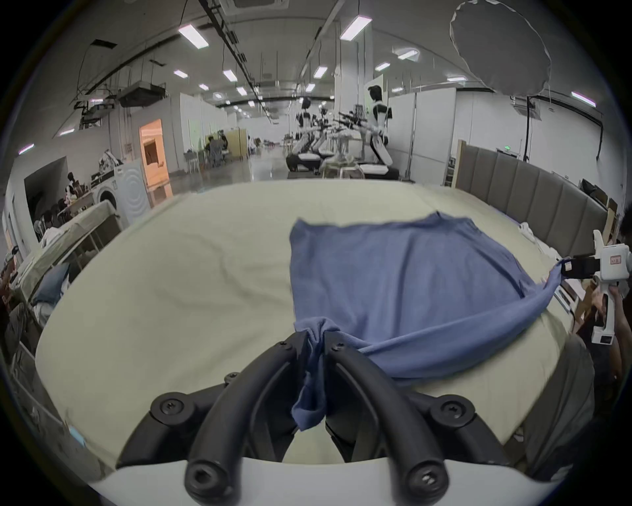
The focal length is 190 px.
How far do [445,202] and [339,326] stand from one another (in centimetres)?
88.4

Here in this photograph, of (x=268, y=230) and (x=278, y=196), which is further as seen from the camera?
(x=278, y=196)

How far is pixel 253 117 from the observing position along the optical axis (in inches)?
240.92

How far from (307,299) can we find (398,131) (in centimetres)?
421.6

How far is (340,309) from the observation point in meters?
0.254

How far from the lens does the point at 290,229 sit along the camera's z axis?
46.9 centimetres

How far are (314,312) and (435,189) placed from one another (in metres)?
1.160

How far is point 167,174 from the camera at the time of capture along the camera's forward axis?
16.926 feet

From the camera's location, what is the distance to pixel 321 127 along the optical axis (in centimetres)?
316.9

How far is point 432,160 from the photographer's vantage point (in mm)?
2426

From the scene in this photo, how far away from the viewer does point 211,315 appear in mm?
244

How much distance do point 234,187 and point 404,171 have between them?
3.490 meters

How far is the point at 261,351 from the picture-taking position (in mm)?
205

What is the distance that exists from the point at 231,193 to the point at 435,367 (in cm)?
91.9

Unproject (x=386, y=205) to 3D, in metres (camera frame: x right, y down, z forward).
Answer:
(0.258, -0.179, 0.646)

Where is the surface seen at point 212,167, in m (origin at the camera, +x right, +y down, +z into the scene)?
(-3.720, -3.086, 5.591)

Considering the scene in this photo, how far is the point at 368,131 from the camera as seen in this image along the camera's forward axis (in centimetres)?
215.0

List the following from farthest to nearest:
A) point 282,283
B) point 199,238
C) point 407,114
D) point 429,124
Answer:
point 407,114 > point 429,124 > point 199,238 > point 282,283

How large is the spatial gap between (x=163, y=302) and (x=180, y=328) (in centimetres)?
8.3

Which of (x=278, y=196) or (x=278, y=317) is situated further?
(x=278, y=196)

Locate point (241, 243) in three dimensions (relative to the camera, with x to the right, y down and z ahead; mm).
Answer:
(-176, -25, 417)

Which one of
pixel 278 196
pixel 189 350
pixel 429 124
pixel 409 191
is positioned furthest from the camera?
pixel 429 124

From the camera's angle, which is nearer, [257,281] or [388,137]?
[257,281]
